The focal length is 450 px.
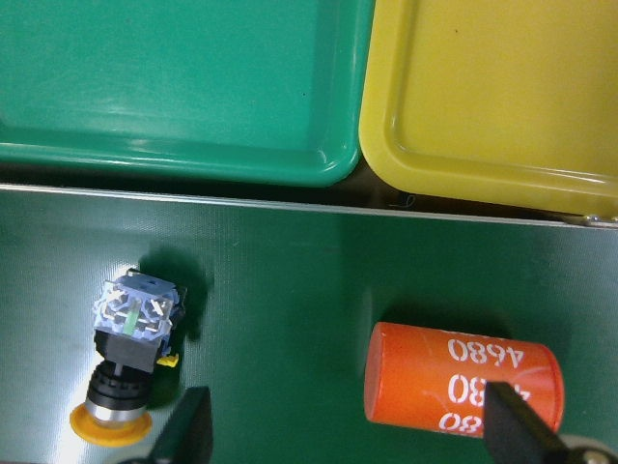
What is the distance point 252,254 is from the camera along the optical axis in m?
0.225

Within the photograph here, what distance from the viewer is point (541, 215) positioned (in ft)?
0.865

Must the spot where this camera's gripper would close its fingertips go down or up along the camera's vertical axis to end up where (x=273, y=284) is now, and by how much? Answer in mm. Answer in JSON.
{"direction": "up", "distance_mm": 31}

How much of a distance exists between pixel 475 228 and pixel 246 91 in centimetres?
15.9

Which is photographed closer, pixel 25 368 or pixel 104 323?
pixel 104 323

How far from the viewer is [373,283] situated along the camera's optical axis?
225mm

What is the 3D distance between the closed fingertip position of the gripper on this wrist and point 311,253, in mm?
80

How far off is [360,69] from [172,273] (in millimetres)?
150

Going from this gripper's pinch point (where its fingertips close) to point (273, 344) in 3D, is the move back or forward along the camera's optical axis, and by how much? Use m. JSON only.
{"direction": "forward", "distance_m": 0.072}

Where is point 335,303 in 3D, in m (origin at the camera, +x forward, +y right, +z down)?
(0.227, 0.012, 0.036)

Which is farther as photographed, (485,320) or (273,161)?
(273,161)

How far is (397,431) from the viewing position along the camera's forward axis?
23.8 centimetres

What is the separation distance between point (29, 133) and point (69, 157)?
0.042 meters

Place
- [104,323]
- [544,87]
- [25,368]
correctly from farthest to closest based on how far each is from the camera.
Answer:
[544,87] → [25,368] → [104,323]

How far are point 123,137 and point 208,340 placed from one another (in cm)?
14.2

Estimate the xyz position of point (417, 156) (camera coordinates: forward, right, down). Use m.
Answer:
(0.276, 0.066, -0.047)

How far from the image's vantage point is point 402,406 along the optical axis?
197 mm

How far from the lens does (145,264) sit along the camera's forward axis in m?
0.226

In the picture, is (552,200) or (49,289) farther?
(552,200)

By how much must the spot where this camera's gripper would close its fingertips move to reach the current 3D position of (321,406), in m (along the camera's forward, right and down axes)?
(0.076, -0.006, 0.034)

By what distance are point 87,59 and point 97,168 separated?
7.1 cm

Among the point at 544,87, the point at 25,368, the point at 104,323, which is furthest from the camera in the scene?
the point at 544,87

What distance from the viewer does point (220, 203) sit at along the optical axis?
221 mm

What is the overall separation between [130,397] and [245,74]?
192mm

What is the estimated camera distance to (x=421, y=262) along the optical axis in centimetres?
22.3

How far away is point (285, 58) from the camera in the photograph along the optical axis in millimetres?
275

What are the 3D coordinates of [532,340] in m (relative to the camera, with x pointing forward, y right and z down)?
(0.228, 0.113, 0.055)
